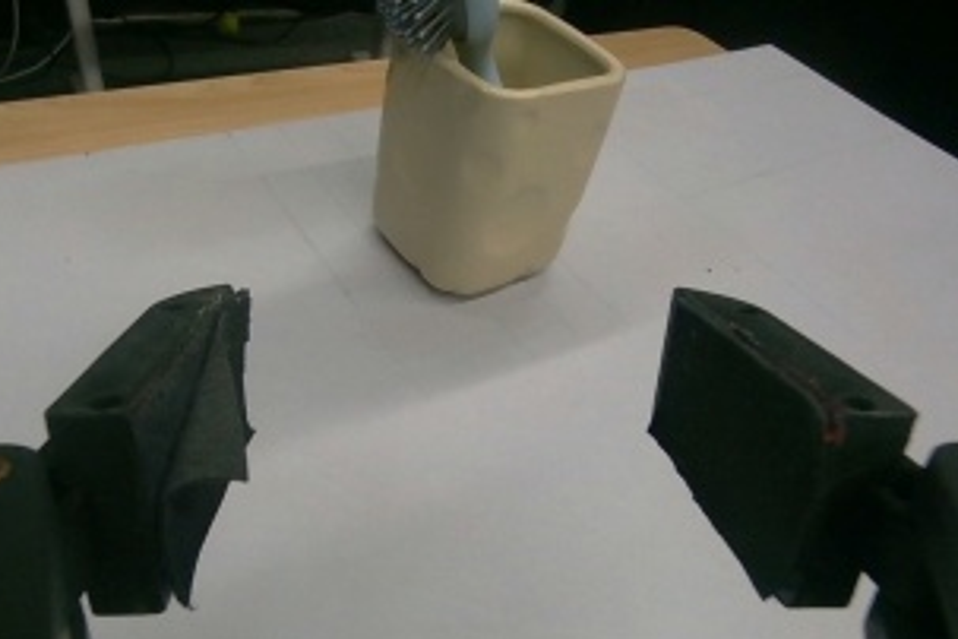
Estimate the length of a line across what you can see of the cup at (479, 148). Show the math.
Actual size ≈ 9.7 cm
Endpoints: (382, 145), (600, 152)
Size in pixels = sqrt((600 - 382)^2 + (152 - 145)^2) = 218 px
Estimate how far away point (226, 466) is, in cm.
10.1
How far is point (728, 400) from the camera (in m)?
0.092
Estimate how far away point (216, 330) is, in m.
0.098
